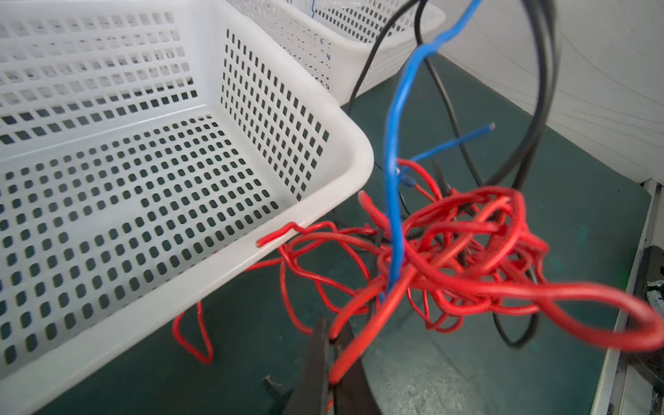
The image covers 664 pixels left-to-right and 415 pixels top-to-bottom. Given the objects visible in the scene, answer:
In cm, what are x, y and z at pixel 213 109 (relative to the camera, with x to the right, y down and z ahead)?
(-14.1, -10.5, 28.7)

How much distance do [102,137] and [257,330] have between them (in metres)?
0.23

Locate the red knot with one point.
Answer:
(467,251)

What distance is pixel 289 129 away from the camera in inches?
8.71

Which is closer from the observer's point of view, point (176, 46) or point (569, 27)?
point (176, 46)

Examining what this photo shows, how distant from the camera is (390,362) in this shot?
0.19 meters

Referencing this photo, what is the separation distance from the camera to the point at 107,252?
185 millimetres

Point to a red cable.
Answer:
(347,355)

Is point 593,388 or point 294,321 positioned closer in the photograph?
point 294,321

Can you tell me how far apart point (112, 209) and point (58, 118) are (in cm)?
9.3

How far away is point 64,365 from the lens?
0.08 m

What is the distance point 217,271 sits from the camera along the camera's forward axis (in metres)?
0.10

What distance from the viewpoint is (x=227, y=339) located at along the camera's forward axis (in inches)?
6.86

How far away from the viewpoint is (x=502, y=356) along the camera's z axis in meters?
0.21

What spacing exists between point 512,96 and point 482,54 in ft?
0.38

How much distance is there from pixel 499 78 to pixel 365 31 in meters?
0.34

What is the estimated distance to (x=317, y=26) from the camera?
0.850 feet

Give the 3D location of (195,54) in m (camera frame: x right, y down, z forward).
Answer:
(-0.141, -0.145, 0.247)

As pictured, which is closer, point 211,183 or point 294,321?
point 294,321
